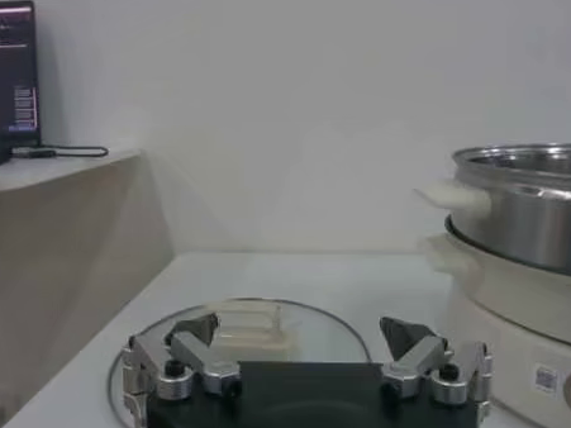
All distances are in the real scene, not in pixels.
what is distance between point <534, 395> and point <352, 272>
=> 0.359 m
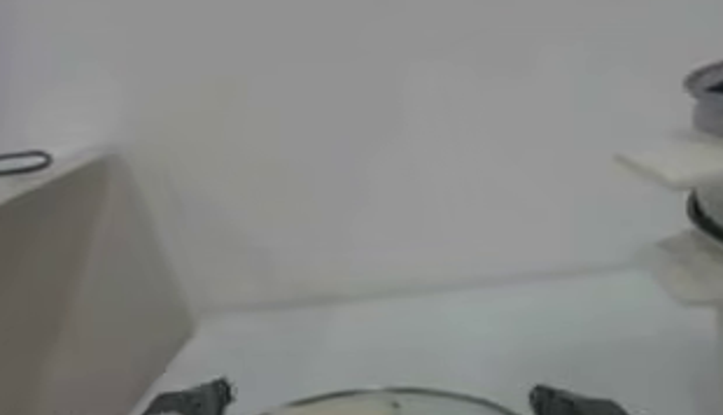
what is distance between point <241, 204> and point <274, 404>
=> 0.254 m
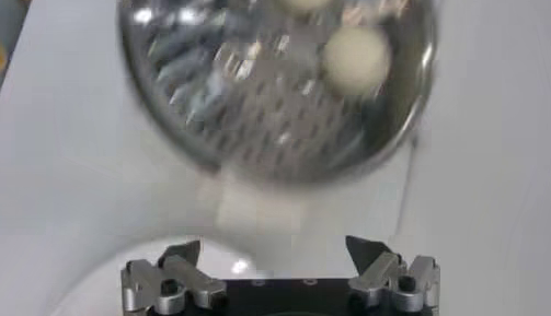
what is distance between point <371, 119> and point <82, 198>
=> 0.348 m
